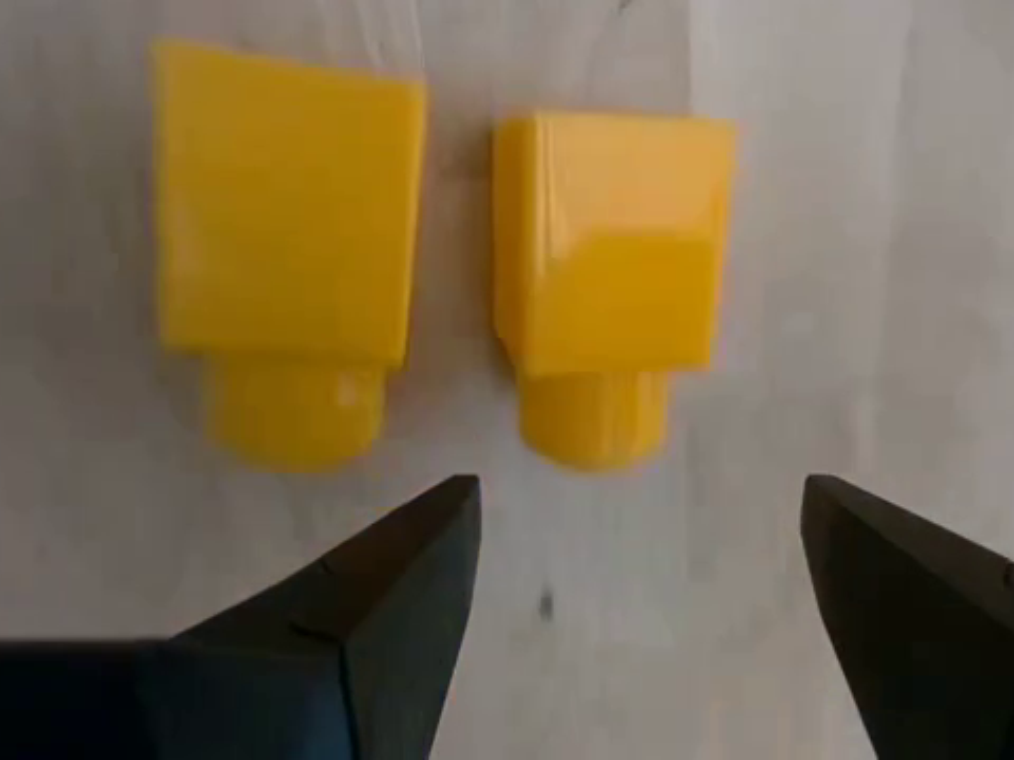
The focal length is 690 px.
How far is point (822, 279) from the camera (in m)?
0.143
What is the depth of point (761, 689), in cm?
17.4
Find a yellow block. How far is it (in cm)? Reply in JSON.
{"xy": [290, 138], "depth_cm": 8.3}
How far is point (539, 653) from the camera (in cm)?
15.3
